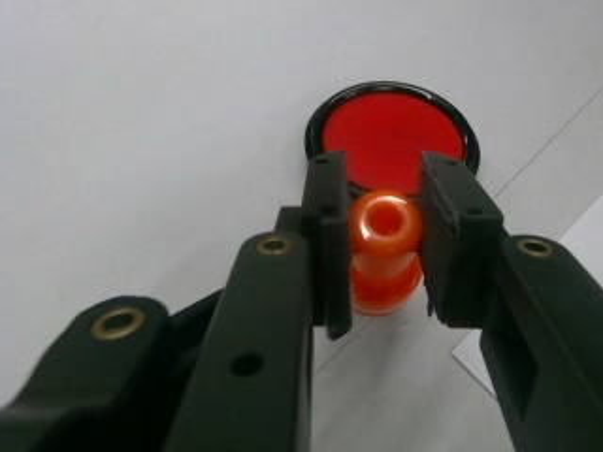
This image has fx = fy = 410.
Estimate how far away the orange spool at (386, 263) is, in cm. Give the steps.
Actual span ≈ 3.3 cm
Edge pixels: (386, 191), (386, 313)
Span in the image = 313 − 191 = 122 px
Distance from the camera = focal length × actual span / span in the image = 410 × 3.3 / 122 = 11.1 cm
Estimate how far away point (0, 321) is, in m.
0.123
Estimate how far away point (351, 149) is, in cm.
15.6
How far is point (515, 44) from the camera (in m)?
0.222
